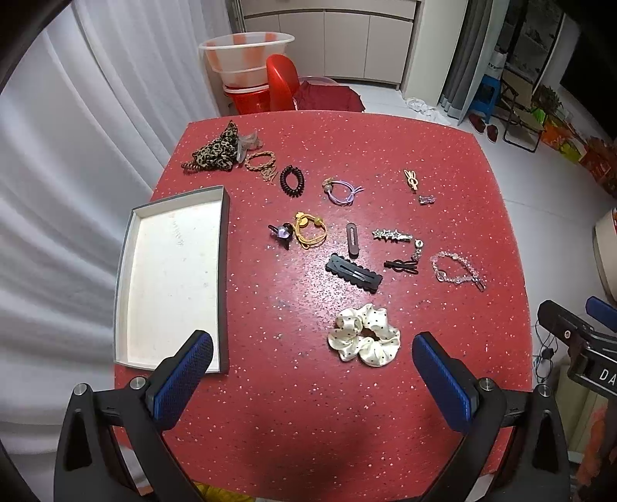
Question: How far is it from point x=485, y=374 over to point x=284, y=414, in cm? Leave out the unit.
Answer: 31.2

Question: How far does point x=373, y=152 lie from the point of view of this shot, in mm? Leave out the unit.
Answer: 423

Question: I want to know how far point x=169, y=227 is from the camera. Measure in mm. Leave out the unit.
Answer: 377

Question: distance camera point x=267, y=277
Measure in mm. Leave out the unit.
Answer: 342

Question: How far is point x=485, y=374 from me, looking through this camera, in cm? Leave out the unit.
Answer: 27.1

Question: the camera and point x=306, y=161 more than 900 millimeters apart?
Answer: no

